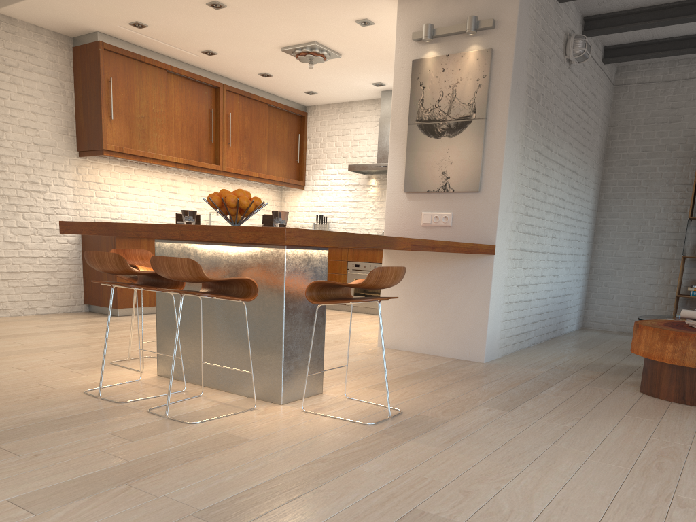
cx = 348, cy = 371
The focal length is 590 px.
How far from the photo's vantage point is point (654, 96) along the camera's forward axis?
6659 mm

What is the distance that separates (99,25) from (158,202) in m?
2.00

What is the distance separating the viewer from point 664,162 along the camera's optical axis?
669 centimetres

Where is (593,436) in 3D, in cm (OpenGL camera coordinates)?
(120, -32, -290)

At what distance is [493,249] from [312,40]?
3022 mm

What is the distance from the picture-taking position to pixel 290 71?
270 inches

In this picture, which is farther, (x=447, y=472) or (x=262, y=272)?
(x=262, y=272)

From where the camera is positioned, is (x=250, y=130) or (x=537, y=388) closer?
(x=537, y=388)

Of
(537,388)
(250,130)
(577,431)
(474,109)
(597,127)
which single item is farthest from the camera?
(250,130)

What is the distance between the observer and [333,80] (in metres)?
7.16

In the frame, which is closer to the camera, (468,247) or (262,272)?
(262,272)

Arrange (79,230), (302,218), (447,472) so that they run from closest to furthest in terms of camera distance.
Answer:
(447,472), (79,230), (302,218)

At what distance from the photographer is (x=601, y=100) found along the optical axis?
6476mm

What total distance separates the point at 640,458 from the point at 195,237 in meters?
2.26

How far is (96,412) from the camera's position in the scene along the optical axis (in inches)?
114

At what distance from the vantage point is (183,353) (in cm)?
357

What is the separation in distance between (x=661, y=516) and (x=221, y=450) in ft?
5.44

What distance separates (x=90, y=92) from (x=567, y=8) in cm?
459

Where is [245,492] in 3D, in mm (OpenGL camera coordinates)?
(-354, -419, -2053)

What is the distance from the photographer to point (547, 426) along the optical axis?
9.95ft

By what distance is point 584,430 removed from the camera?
2.99 m

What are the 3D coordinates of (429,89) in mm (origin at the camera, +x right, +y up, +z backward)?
(639, 2199, -4620)

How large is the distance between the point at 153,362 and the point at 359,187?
5063 mm
